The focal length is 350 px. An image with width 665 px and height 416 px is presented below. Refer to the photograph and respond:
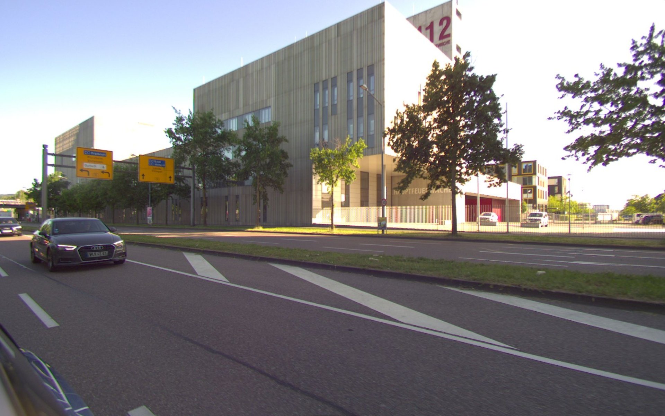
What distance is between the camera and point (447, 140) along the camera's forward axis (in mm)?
23940

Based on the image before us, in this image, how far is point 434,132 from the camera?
23.4 metres

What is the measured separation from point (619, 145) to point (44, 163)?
4423cm

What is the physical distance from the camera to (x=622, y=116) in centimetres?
1628

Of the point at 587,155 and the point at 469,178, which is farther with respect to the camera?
the point at 469,178

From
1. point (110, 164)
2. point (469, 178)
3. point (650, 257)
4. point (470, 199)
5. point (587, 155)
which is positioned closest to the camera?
point (650, 257)

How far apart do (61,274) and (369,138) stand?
29.2m

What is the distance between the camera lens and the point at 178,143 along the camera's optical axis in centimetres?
4196

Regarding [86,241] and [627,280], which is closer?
[627,280]

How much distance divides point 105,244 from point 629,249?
20.2 meters

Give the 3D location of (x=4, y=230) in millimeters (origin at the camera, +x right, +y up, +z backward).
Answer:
(-23827, -1685, -25521)

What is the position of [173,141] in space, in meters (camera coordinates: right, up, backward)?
(-18.22, 7.51, -41.00)

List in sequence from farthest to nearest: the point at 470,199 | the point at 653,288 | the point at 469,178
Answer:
the point at 470,199
the point at 469,178
the point at 653,288

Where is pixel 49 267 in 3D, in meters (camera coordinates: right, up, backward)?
(-7.90, -1.67, -9.81)

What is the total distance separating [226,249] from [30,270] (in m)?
5.25

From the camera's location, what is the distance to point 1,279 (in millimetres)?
8039

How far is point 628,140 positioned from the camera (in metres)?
15.7

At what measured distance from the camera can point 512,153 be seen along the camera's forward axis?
2141 centimetres

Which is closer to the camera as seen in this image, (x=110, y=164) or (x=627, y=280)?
(x=627, y=280)

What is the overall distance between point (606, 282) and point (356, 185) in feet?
132

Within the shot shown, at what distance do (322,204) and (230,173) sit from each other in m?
10.9

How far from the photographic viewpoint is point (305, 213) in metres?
40.0

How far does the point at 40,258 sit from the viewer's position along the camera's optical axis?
9751mm
